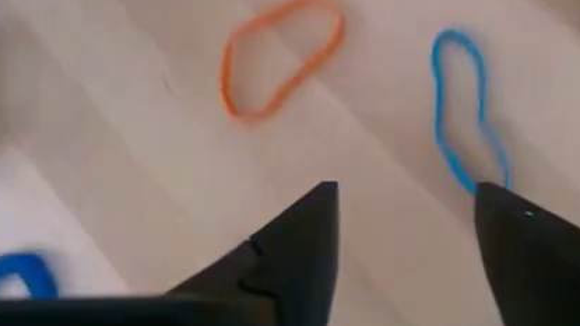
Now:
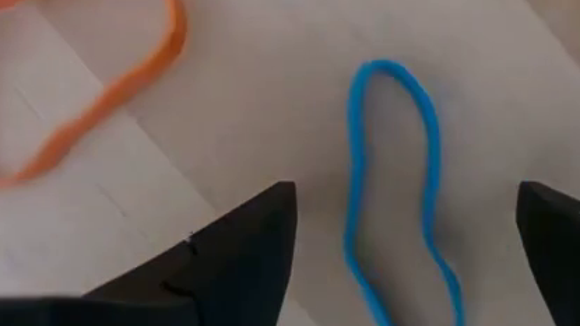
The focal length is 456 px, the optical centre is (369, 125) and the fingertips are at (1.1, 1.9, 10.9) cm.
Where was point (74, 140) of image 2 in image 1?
[289, 91]
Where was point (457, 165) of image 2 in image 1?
[497, 82]
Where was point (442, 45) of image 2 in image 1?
[480, 18]
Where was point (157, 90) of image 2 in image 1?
[330, 64]
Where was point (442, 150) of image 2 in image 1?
[486, 75]
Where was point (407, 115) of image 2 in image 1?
[464, 57]
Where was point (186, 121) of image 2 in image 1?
[346, 79]
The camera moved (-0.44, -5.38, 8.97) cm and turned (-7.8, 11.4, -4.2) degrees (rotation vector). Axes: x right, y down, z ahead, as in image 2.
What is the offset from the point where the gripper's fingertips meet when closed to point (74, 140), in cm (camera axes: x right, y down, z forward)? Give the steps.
Same point in image 1: (289, 91)
Lens distortion: small
With the camera's turn undone = (289, 91) rotated by (7.8, -11.4, 4.2) degrees = (193, 14)
Disparity in y = 14 - 140 = -126 px
Pixels from centre = 14 - 125 = -111 px
Depth = (focal length * move down - pixels from centre * move ahead) / disparity = (456 * (-5.38) - (-111) * 8.97) / (-126) = (-2453.28 - (-995.67)) / (-126) = -1457.61 / (-126) = 11.6 cm
Right of the camera = (x - centre x) * depth / focal length = (74 - 369) * 11.6 / 456 = -7.5 cm
Down from the camera = (y - centre y) * depth / focal length = (140 - 125) * 11.6 / 456 = 0.4 cm
From the fingertips = (right, down, depth) - fingertips = (-7.5, 0.4, 11.6) - (1.1, 1.9, 10.9) = (-8.6, -1.5, 0.7) cm
Between the fingers? no
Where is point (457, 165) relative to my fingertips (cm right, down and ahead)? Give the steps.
Same point in image 1: (497, 82)
Lens distortion: small
With the camera's turn undone = (497, 82) rotated by (7.8, -11.4, 4.2) degrees = (410, 27)
Disparity in y = 27 - 165 = -138 px
Pixels from centre = 27 - 125 = -98 px
Depth = (focal length * move down - pixels from centre * move ahead) / disparity = (456 * (-5.38) - (-98) * 8.97) / (-138) = (-2453.28 - (-879.06)) / (-138) = -1574.22 / (-138) = 11.4 cm
Right of the camera = (x - centre x) * depth / focal length = (457 - 369) * 11.4 / 456 = 2.2 cm
Down from the camera = (y - centre y) * depth / focal length = (165 - 125) * 11.4 / 456 = 1.0 cm
From the fingertips = (right, down, depth) - fingertips = (2.2, 1.0, 11.4) - (1.1, 1.9, 10.9) = (1.1, -0.9, 0.5) cm
Between the fingers? maybe
